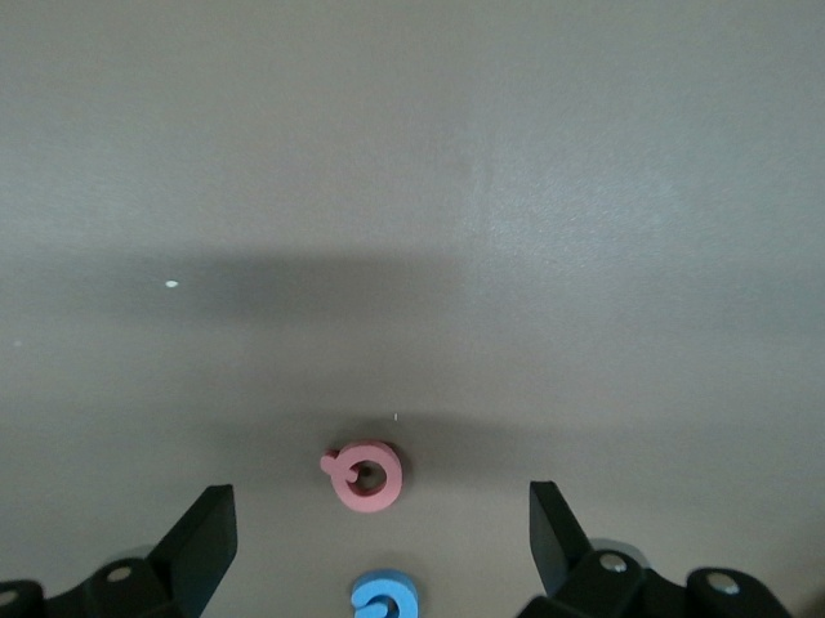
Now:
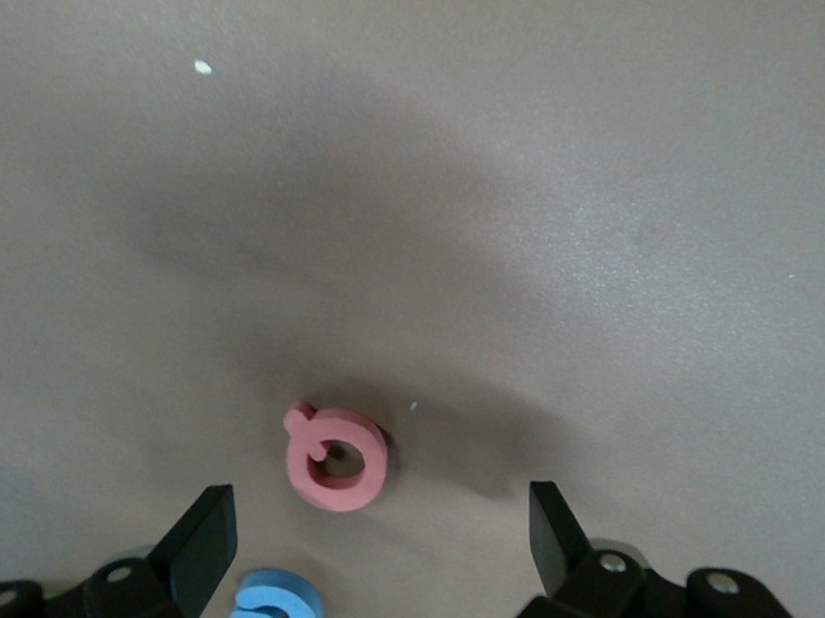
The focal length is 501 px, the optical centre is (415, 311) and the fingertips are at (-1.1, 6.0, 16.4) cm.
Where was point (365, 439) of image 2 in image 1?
[380, 455]
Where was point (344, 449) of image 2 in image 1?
[369, 467]
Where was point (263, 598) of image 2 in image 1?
[368, 592]
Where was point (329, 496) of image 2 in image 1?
[368, 502]
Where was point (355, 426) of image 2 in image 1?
[371, 449]
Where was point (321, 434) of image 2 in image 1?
[348, 463]
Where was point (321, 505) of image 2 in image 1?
[365, 510]
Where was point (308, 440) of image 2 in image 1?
[342, 471]
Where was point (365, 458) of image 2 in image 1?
[384, 468]
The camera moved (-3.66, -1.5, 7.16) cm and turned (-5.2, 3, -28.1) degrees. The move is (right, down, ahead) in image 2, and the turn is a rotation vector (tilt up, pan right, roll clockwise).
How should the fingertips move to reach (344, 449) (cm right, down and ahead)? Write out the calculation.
Match in image 1: (369, 467)
Lens distortion: small
With the camera's turn undone = (369, 467) rotated by (5.2, -3, 28.1) degrees = (288, 376)
Shift in y = 376 − 449 = -73 px
Pixels from centre = 376 − 311 = 65 px
Depth = (focal length × move down − pixels from centre × move ahead) ÷ shift = (501 × (-1.5) − 65 × 7.16) ÷ (-73) = (-751.5 − 465.4) ÷ (-73) = -1216.9 ÷ (-73) = 16.7 cm
Right of the camera = (x − centre x) × depth ÷ focal length = (344 − 415) × 16.7 ÷ 501 = -2.4 cm
Down from the camera = (y − centre y) × depth ÷ focal length = (449 − 311) × 16.7 ÷ 501 = 4.6 cm
From the fingertips = (right, down, depth) − fingertips = (-2.4, 4.6, 16.7) − (-1.1, 6.0, 16.4) = (-1.3, -1.4, 0.3) cm
Is that point where the fingertips would close? maybe
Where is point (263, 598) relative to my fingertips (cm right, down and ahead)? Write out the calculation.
Match in image 1: (368, 592)
Lens distortion: small
With the camera's turn undone = (368, 592) rotated by (5.2, -3, 28.1) degrees = (232, 481)
Shift in y = 481 − 598 = -117 px
Pixels from centre = 481 − 311 = 170 px
Depth = (focal length × move down − pixels from centre × move ahead) ÷ shift = (501 × (-1.5) − 170 × 7.16) ÷ (-117) = (-751.5 − 1217.2) ÷ (-117) = -1968.7 ÷ (-117) = 16.8 cm
Right of the camera ≈ -5.2 cm
Down from the camera ≈ 9.8 cm
From the fingertips = (right, down, depth) − fingertips = (-5.2, 9.8, 16.8) − (-1.1, 6.0, 16.4) = (-4.1, 3.8, 0.4) cm
Is that point where the fingertips would close? no
